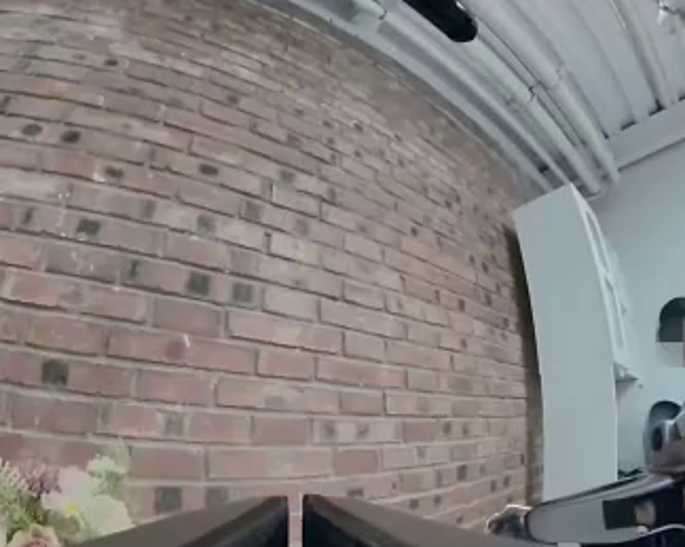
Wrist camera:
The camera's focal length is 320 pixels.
From the viewpoint of this photo, the point at (280,294) is 61.9cm away.
The distance from the point at (280,294) to the point at (557,271) is 107.3cm.
From the camera's viewpoint, the closer of the point at (406,70) and the point at (94,474) is the point at (94,474).
Of the two, the point at (540,189) and the point at (557,271), the farther is the point at (540,189).
Measured from the camera, the point at (134,186) is 52.3cm away.
From the lens, the point at (474,98) is about 170.0cm away.
